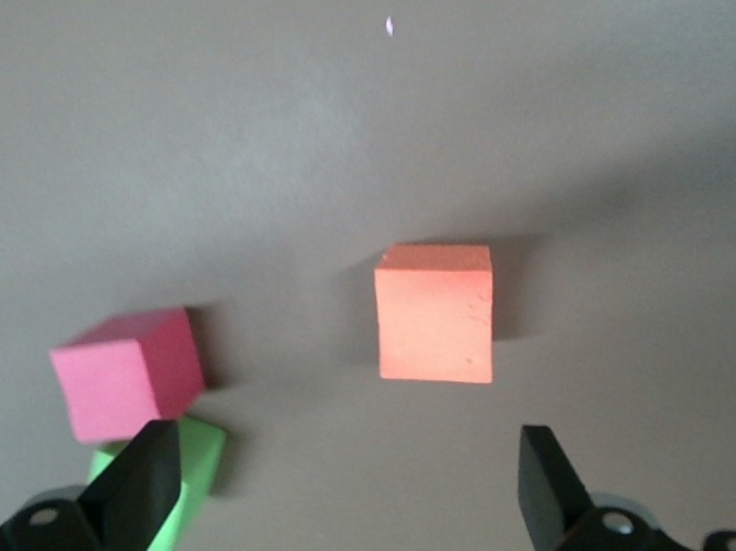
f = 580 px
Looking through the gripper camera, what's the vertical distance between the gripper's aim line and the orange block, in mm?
24 mm up.

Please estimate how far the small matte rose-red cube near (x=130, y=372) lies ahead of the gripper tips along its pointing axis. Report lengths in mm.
Approximately 168 mm.

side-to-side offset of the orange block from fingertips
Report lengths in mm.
It's 34 mm right.

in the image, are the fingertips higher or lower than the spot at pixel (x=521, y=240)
In the image, the fingertips appear lower than the spot at pixel (x=521, y=240).

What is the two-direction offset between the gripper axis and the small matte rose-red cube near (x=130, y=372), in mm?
Move 140 mm left and 32 mm down.

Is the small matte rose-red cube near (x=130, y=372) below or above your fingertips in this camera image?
The small matte rose-red cube near (x=130, y=372) appears above the fingertips in the camera image.

